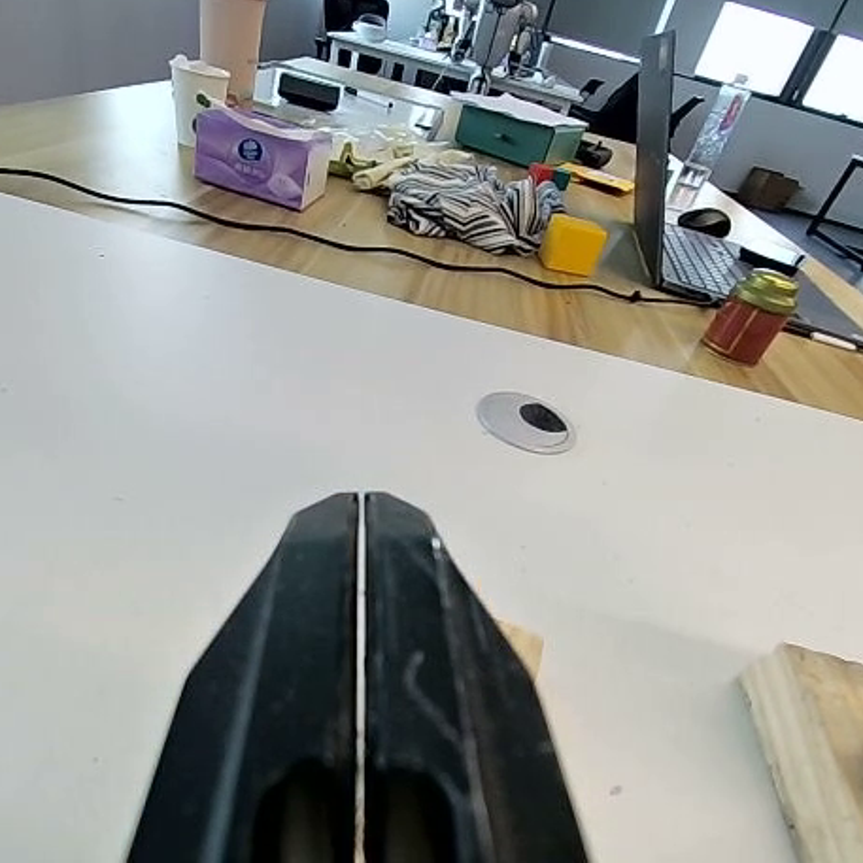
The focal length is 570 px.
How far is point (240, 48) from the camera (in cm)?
78.8
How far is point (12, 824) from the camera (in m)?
0.145
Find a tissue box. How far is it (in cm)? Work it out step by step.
Location: (257, 155)
Edge pixels: (197, 140), (326, 175)
Apparent size = sqrt((326 - 197)^2 + (175 - 140)^2) = 134 px
True size: about 14.1 cm
Depth = focal length * true size / apparent size = 570 * 14.1 / 134 = 60.0 cm
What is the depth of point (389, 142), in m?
0.806
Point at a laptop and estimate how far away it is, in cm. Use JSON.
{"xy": [690, 263], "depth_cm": 68.8}
